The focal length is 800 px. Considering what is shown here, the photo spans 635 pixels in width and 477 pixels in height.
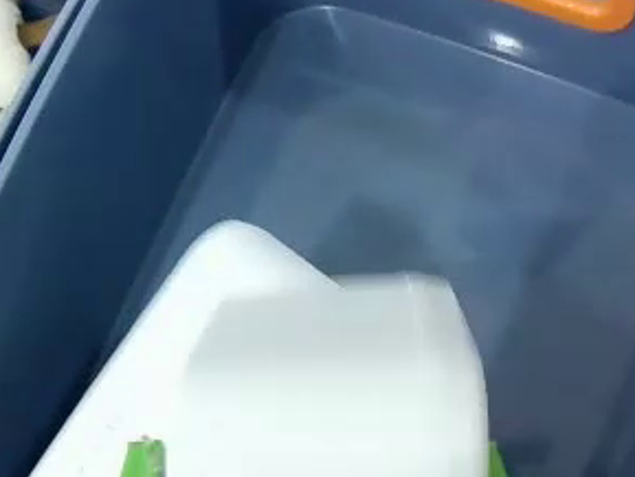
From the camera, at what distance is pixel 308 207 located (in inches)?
11.11

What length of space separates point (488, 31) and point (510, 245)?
74 millimetres

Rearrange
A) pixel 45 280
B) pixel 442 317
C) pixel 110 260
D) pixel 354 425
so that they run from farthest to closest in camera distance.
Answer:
1. pixel 110 260
2. pixel 45 280
3. pixel 442 317
4. pixel 354 425

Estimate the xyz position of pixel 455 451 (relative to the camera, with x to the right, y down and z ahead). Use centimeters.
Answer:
(2.0, 3.0, 10.8)

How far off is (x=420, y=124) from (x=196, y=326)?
12.1 centimetres

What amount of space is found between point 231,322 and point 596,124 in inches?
7.06

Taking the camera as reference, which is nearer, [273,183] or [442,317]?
[442,317]

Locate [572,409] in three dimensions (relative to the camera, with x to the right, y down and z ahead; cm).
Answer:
(8.3, 5.4, 24.4)

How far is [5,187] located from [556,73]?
0.187 metres

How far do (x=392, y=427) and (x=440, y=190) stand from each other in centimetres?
17.3

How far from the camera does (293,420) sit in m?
0.111

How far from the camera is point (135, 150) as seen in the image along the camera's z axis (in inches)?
10.20

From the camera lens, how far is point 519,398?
249mm

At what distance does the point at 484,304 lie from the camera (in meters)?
0.259

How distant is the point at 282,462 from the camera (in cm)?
10.9

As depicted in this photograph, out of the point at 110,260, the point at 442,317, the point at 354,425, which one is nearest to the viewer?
the point at 354,425

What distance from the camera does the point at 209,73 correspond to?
28.4 centimetres

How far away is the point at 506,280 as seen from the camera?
26.0 cm

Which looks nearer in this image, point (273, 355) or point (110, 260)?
point (273, 355)

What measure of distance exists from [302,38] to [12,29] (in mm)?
115

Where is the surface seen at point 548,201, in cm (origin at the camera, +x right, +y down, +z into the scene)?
(7.8, -1.3, 26.3)

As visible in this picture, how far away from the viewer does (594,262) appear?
25.4 cm

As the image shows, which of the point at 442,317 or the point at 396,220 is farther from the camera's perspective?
the point at 396,220
